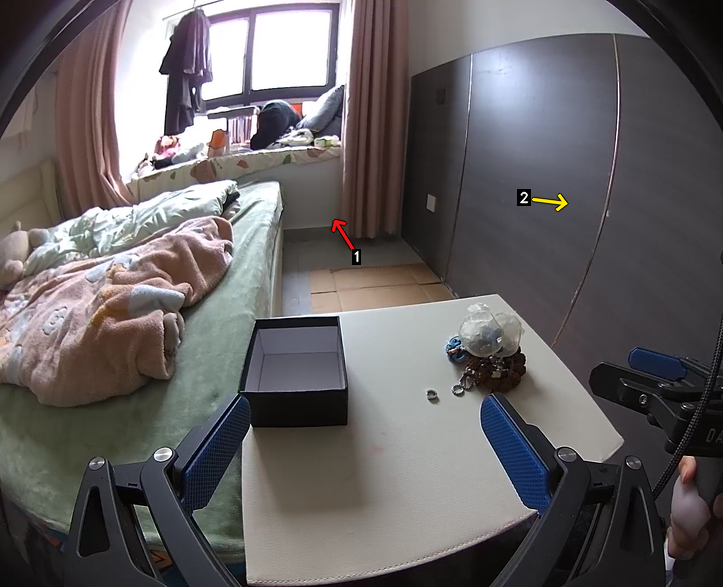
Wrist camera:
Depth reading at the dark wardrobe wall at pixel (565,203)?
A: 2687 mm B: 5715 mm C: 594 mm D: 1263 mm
C
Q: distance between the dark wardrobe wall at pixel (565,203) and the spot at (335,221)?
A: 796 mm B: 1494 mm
B
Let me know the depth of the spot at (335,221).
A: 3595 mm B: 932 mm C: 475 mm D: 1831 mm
D
